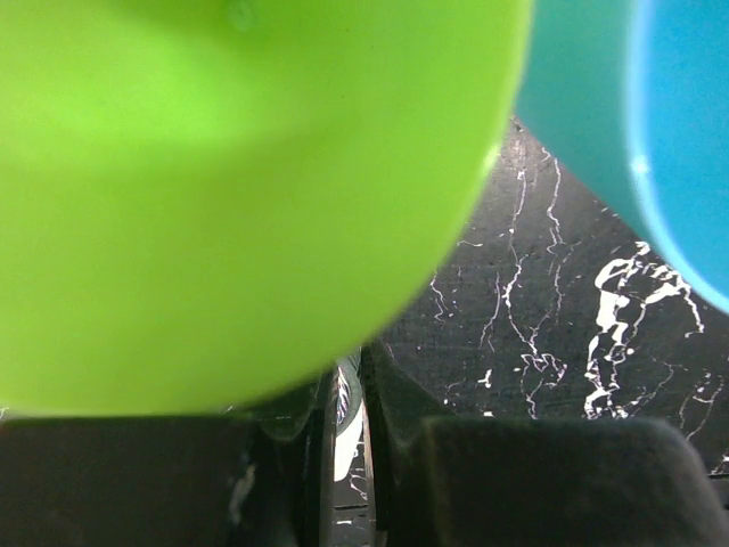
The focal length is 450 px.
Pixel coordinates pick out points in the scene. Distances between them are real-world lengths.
(1) What is the direct line distance between the spot at 560,184 and the spot at 304,504?
Solution: Straight-line distance, the spot at 560,184 to the spot at 304,504: 203 millimeters.
(2) So how far away from us is the spot at 665,331 in this picture?
Solution: Measured from the camera, the spot at 665,331 is 271 millimeters away.
(3) What's the depth of the spot at 451,332 in this frame?
Solution: The spot at 451,332 is at a depth of 264 millimeters.
(4) If I drew a straight line from the spot at 502,193 to the spot at 665,331, how long would it be?
Solution: The segment joining the spot at 502,193 and the spot at 665,331 has a length of 150 millimeters.
